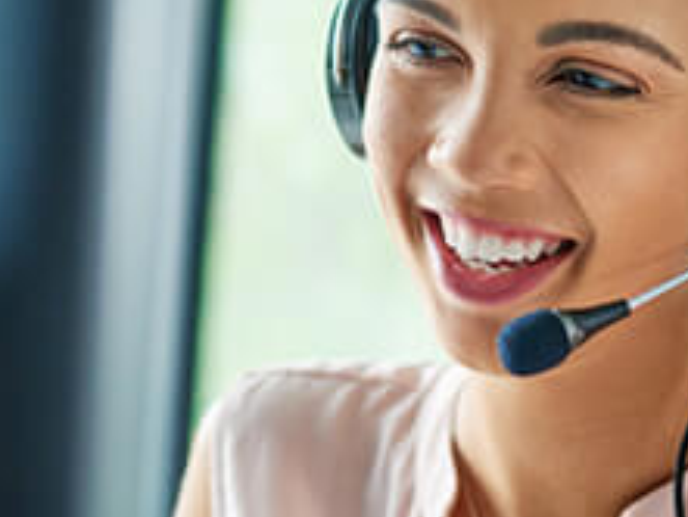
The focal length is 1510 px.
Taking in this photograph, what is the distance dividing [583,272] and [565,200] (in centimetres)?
5

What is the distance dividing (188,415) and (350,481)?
3.21 ft

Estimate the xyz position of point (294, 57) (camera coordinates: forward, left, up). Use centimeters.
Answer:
(216, 7, 29)

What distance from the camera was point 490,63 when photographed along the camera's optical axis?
0.86 metres

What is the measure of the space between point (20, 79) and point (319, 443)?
82cm

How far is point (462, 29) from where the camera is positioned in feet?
2.86

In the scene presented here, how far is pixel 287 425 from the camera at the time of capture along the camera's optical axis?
1148 mm

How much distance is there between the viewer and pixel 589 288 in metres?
0.89

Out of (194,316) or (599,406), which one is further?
(194,316)

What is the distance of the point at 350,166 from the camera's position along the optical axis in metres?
2.29

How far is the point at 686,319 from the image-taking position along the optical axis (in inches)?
39.2

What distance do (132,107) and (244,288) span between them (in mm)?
346

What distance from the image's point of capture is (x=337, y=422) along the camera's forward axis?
116 centimetres

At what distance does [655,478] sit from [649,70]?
0.99ft

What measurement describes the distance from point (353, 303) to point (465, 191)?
143cm

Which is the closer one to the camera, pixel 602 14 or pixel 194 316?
pixel 602 14

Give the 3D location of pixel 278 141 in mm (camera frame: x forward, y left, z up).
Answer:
(2177, 94, 168)

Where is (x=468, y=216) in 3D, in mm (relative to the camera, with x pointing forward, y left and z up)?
(882, -73, 25)

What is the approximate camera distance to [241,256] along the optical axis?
84.9 inches

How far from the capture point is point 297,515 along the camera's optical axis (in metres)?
1.10
